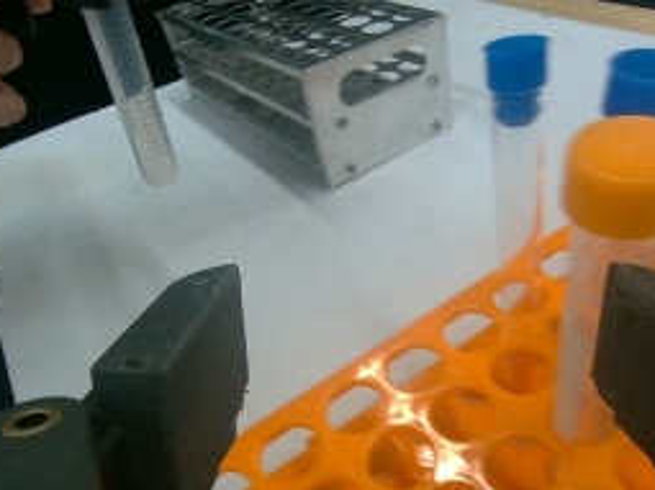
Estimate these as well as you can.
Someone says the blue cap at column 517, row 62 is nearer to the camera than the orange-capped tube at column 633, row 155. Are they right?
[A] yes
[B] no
B
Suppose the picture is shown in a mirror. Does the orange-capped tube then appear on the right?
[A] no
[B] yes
A
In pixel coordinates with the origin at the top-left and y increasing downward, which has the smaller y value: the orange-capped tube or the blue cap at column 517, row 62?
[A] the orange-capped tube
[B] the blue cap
B
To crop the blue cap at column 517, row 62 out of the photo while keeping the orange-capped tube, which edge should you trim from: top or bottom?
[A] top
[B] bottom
A
